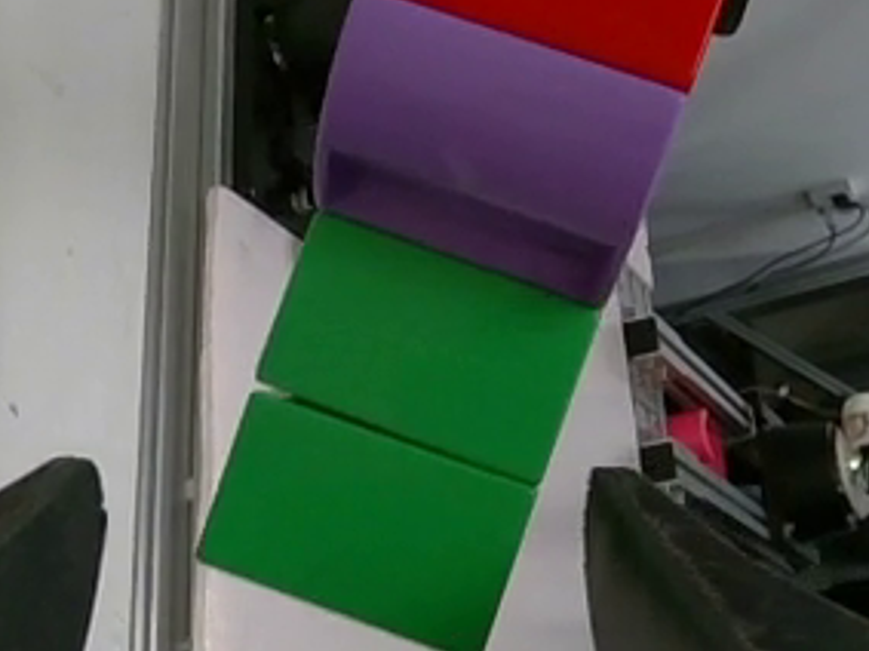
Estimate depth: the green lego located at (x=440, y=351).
12 cm.
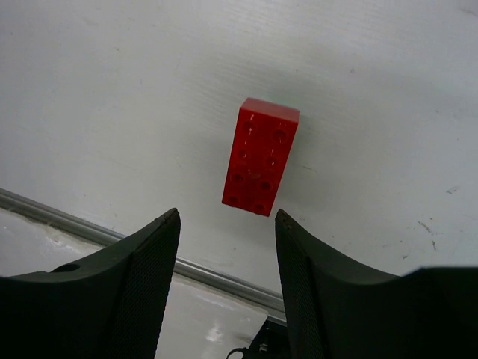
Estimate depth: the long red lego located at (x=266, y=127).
15 cm.
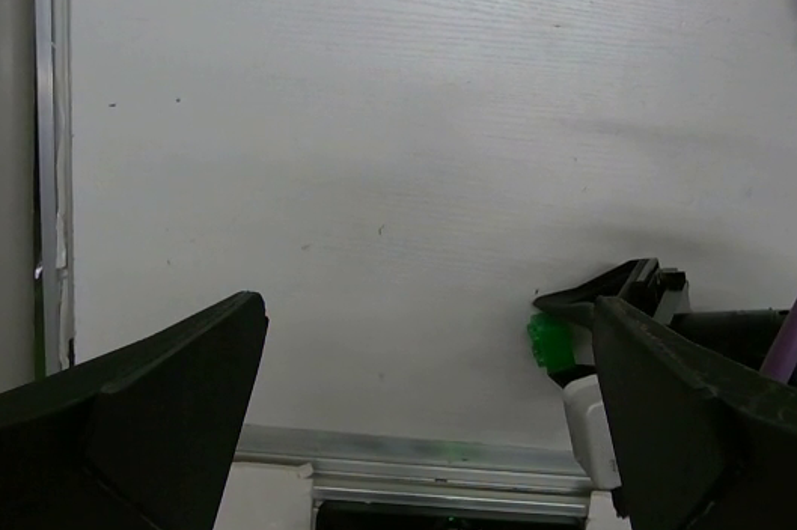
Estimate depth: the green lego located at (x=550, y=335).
39 cm.
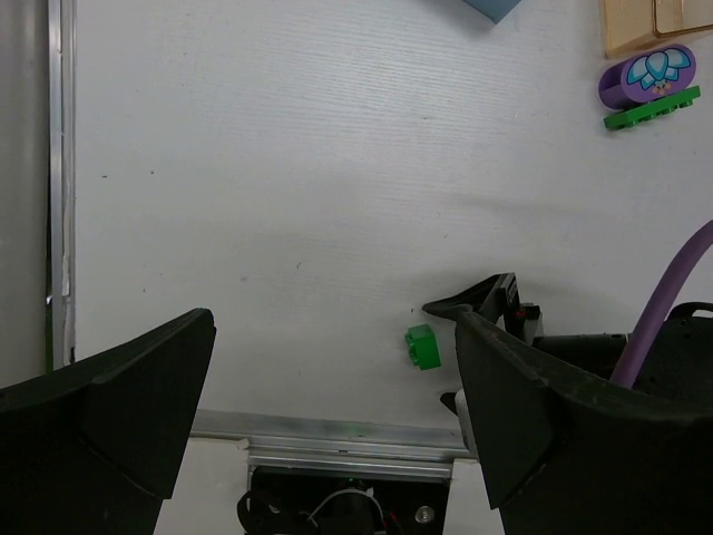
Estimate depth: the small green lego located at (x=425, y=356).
39 cm.
